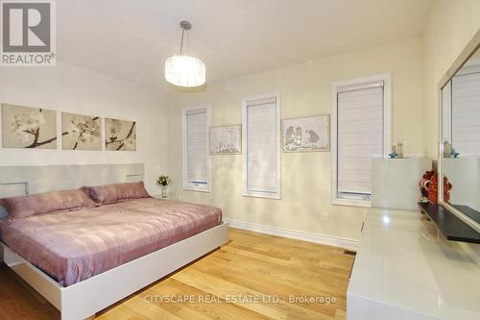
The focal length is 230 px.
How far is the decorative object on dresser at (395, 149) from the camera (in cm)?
253.4
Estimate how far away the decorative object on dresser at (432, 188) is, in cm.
189.6
